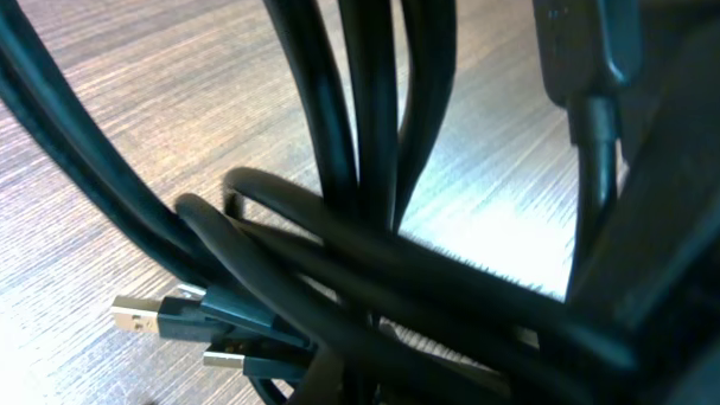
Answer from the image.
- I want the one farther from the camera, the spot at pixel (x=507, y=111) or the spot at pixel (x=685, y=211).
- The spot at pixel (x=507, y=111)
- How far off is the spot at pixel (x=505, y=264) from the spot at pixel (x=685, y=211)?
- 38.4 cm
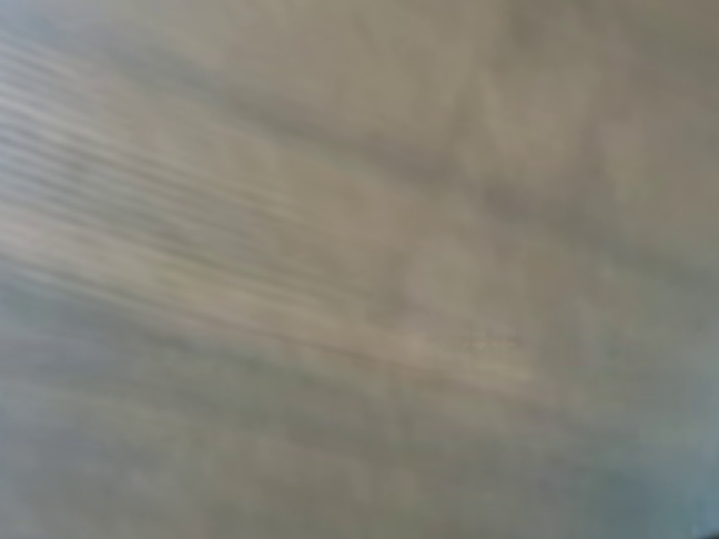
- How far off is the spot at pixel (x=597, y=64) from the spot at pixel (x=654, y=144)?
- 2.6 cm
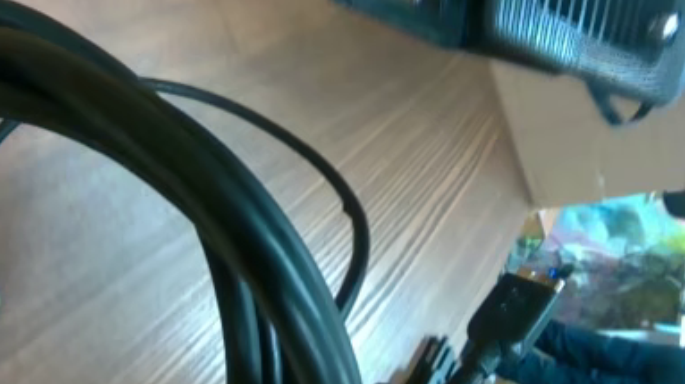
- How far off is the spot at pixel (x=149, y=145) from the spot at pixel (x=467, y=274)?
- 66.8 cm
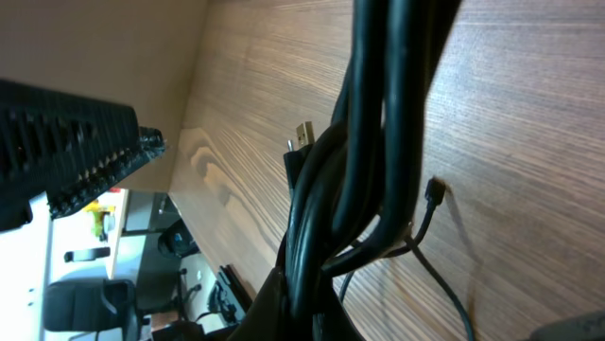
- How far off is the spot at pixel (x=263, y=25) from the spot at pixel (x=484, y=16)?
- 37.2 cm
